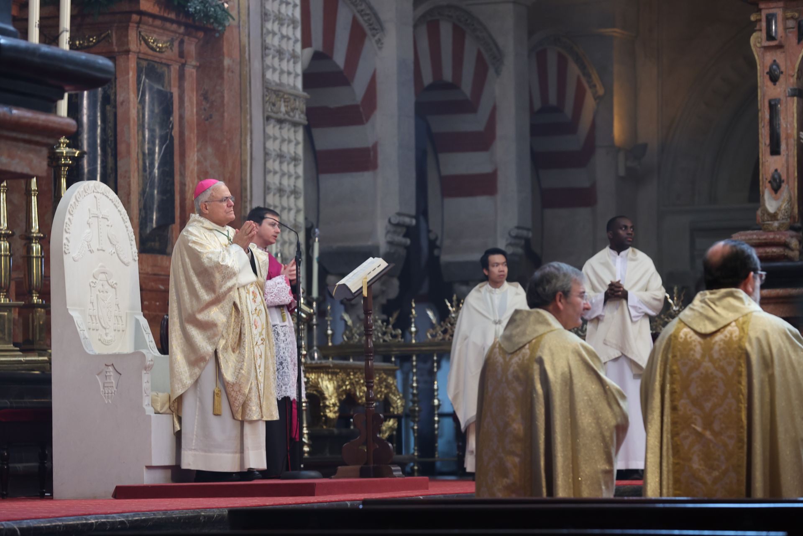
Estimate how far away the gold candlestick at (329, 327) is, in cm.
2451.6
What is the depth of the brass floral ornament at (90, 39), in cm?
1967.2
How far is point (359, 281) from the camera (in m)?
17.281
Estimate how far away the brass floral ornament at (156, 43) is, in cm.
1993.7
